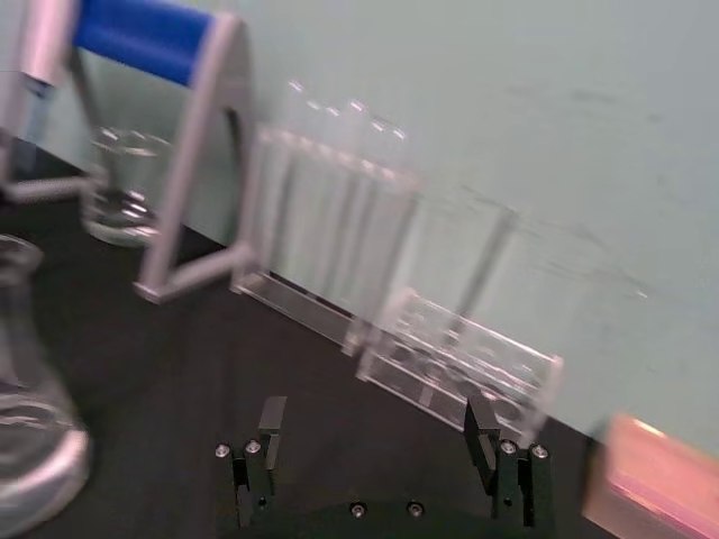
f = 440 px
From the camera's point of view, is the spot at column 227, row 221 or the spot at column 238, row 398 farther away? Answer: The spot at column 227, row 221
What's the depth to the spot at column 660, row 244? Answer: About 35.4 cm
Need the farther of the spot at column 79, row 76 and the spot at column 393, row 74 from the camera. Answer: The spot at column 79, row 76
